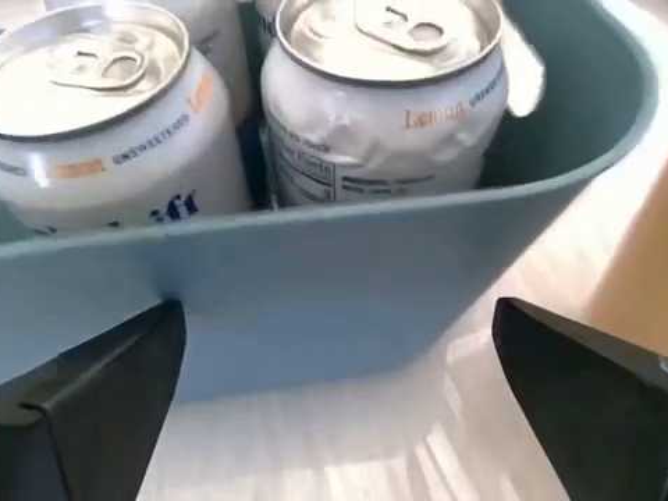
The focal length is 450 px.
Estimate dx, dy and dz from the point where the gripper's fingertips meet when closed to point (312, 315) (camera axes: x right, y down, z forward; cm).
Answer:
(-0.9, 0.0, 1.5)

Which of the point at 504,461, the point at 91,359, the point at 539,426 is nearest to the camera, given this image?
the point at 91,359

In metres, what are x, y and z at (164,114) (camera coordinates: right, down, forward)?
(-0.042, -0.034, 0.109)

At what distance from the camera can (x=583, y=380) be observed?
0.083 m

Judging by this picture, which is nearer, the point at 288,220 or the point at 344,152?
the point at 288,220

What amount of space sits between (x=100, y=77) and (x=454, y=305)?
0.114 metres

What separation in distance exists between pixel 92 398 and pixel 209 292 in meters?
0.041

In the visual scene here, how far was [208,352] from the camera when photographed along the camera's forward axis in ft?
0.446

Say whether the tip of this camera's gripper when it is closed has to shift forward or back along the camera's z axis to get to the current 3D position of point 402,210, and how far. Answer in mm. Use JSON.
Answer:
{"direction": "back", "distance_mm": 22}

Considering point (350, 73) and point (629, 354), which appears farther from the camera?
point (350, 73)

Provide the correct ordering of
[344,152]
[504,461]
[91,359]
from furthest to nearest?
[504,461] > [344,152] > [91,359]

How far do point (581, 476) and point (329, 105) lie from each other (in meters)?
0.095

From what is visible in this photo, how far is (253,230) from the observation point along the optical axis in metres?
0.085

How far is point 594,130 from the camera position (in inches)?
4.76

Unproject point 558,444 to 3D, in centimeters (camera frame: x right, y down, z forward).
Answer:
(4.3, 3.7, 9.0)

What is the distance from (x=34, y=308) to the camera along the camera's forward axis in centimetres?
9.5

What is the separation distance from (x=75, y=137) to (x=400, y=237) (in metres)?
0.078

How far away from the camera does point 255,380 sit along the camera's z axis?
0.553 feet

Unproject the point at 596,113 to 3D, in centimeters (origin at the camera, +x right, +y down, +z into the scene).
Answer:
(6.8, -3.5, 12.1)

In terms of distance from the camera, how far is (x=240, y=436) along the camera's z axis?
176mm

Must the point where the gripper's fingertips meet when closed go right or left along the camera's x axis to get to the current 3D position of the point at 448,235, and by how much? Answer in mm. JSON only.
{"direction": "right", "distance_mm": 22}

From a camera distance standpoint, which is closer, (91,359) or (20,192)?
(91,359)

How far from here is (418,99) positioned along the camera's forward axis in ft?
0.372

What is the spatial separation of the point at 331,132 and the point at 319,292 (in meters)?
0.041

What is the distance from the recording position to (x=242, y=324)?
4.80 inches

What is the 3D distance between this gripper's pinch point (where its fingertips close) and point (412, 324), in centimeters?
4.1

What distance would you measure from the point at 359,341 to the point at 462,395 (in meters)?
0.064
